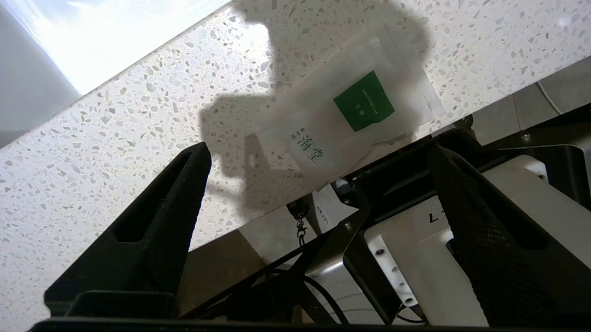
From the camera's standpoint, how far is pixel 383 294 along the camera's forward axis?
1.223 ft

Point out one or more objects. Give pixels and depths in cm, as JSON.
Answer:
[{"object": "cream speckled stone counter", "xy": [115, 138], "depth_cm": 19.9}, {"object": "green label", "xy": [350, 121], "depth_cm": 19.4}]

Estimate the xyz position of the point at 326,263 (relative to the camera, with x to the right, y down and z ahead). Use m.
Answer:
(0.038, 0.109, 0.351)

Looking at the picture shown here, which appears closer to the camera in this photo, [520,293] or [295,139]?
[520,293]

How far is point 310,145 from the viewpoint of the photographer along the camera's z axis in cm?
20.3

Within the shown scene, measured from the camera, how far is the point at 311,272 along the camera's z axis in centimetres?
35.4

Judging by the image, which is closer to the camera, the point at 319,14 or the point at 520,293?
the point at 520,293

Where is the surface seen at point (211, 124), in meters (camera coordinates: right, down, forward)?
(-0.055, -0.031, 0.199)

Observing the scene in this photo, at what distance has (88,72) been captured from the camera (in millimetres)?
243

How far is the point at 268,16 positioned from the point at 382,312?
0.359m

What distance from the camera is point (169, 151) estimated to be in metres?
0.205

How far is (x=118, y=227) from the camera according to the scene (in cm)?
7.7

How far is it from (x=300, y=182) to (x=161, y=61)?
11.9 cm

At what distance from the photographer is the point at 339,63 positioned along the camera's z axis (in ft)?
0.595

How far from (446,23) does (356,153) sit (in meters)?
0.093

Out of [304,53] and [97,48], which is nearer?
[304,53]

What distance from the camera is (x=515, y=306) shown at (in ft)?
0.227

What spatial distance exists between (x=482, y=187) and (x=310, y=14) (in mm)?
133
